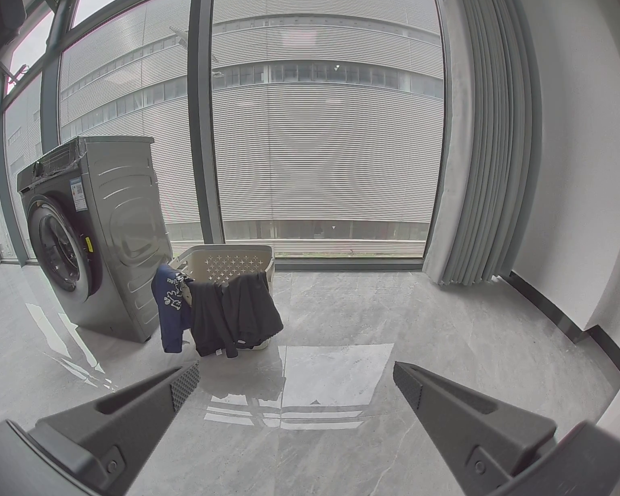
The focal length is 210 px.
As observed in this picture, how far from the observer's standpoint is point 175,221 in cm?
127.1

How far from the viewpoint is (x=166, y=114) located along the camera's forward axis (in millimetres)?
993

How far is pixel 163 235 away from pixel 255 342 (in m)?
0.687

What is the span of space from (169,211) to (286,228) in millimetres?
818

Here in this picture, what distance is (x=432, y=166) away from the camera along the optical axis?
48.93 inches

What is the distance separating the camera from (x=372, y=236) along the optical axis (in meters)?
1.415

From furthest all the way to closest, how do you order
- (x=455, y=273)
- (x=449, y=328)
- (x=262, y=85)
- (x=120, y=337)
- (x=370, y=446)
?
(x=455, y=273) → (x=262, y=85) → (x=449, y=328) → (x=120, y=337) → (x=370, y=446)

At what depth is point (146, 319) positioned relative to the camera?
720 mm

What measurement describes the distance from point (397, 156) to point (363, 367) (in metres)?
1.181

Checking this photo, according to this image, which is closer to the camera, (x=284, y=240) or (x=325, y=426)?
(x=325, y=426)

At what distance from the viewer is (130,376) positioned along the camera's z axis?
539 millimetres

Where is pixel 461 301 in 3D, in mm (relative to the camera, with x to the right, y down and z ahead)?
(882, 301, 1062)

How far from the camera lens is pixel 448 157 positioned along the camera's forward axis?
1026mm

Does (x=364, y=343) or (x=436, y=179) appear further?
(x=436, y=179)

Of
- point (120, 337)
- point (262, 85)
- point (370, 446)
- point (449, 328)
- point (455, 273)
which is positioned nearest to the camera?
point (370, 446)

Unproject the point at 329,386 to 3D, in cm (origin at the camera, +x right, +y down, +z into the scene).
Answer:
(7.3, 46.4, 62.4)

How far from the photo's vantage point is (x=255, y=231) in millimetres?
1357

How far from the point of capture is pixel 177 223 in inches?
50.35

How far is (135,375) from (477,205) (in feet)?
5.967

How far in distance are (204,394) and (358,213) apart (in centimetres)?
125.4

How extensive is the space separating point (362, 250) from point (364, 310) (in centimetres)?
53.3

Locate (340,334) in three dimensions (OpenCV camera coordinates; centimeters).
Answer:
(13.6, 36.9, 85.7)

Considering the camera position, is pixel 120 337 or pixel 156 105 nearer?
pixel 120 337
